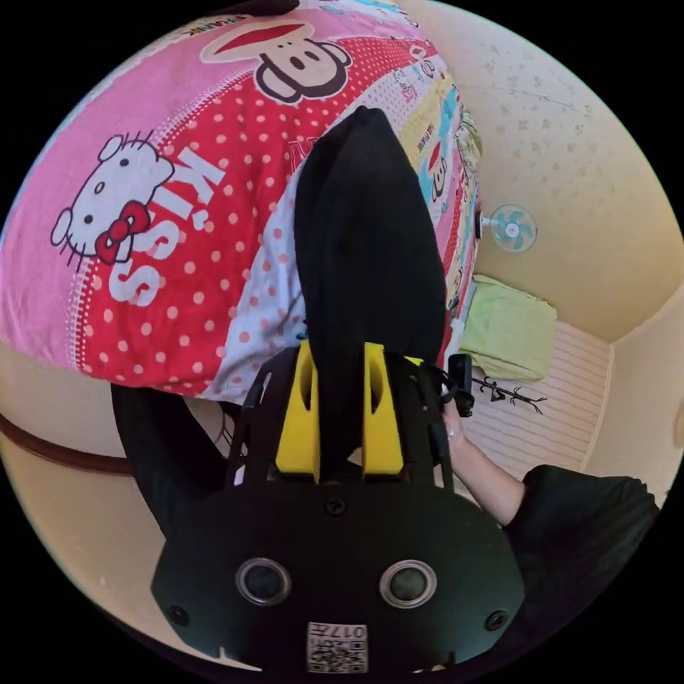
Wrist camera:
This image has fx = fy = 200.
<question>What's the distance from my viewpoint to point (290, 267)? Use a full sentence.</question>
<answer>The z-distance from the camera to point (290, 267) is 15.6 cm.</answer>
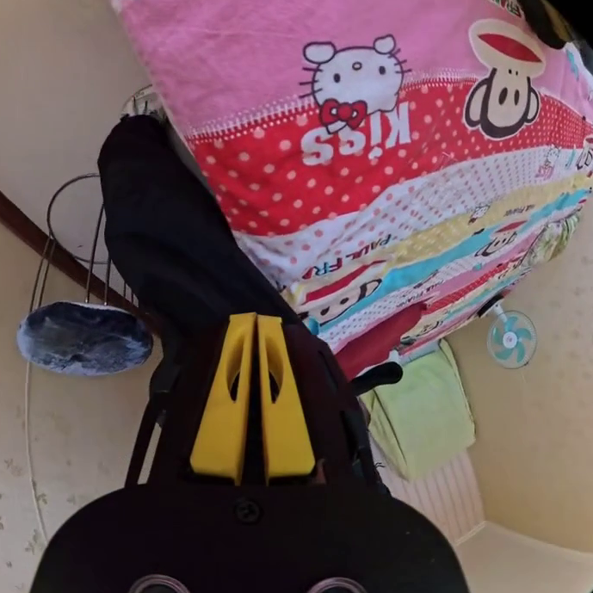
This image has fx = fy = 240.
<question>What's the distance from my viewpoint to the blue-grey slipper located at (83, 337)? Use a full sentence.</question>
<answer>The z-distance from the camera to the blue-grey slipper located at (83, 337) is 37.1 cm.</answer>
